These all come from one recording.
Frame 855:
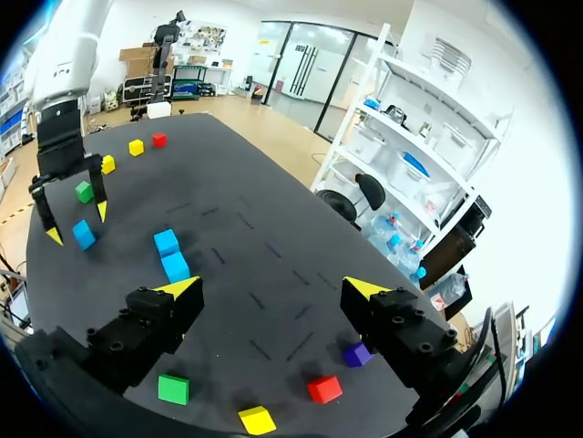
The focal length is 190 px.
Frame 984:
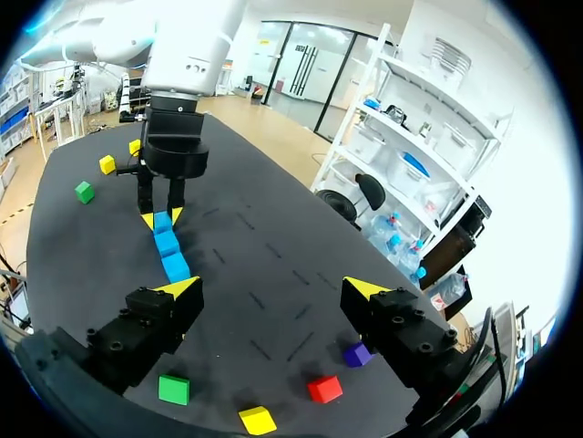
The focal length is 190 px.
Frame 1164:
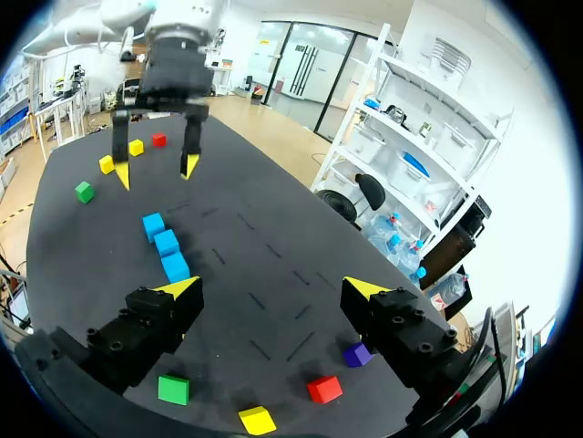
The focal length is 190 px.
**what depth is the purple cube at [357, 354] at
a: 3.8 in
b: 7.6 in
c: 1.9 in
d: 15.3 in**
b

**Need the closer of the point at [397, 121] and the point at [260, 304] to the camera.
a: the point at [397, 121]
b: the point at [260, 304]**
b

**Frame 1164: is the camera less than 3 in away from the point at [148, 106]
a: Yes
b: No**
b

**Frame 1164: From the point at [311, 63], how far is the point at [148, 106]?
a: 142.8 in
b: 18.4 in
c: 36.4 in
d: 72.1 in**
a

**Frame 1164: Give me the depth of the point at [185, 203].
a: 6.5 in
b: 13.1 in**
b

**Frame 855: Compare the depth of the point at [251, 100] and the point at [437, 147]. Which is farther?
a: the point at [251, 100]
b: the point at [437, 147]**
a

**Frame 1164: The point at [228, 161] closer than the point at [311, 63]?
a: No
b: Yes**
b

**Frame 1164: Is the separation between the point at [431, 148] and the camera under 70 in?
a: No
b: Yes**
b

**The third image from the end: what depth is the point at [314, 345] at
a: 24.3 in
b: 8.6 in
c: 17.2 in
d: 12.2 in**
b

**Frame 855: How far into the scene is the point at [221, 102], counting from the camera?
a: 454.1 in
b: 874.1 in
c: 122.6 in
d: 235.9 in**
c

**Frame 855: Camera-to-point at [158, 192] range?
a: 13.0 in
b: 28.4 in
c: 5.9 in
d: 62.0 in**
a

